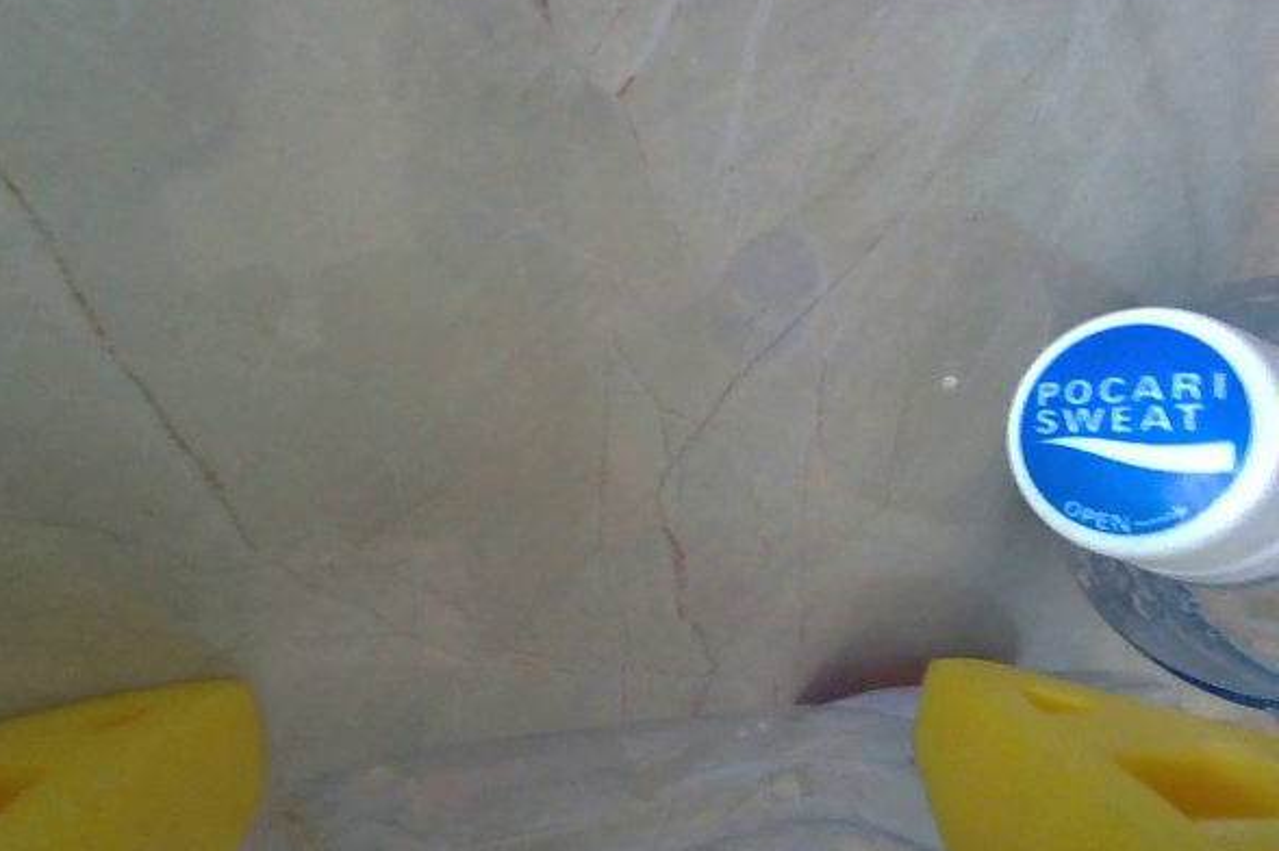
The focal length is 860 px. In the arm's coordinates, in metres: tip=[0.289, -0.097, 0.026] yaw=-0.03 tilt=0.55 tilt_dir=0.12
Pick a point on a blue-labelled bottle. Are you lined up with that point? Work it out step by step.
Blue-labelled bottle: pixel (1145, 413)
Going straight down, the gripper lands at: (530, 651)
Offset right in the picture ~ 0.061 m
Offset up in the picture ~ 0.029 m
Picture right, in the arm's axes = (cos(yaw), sin(yaw)) = (cos(-0.03), sin(-0.03)) = (1.000, -0.030)
Picture up, in the arm's axes = (-sin(yaw), cos(yaw)) = (0.030, 1.000)
Move = offset right * picture right + offset up * picture up = 0.061 * (1.000, -0.030) + 0.029 * (0.030, 1.000) = (0.062, 0.027) m
Goal = tip + move = (0.289, -0.097) + (0.062, 0.027) = (0.351, -0.070) m
Length of the move = sqrt(0.062**2 + 0.027**2) = 0.068 m
Lined up (within 0.02 m)? 0.068 >= 0.02, so no
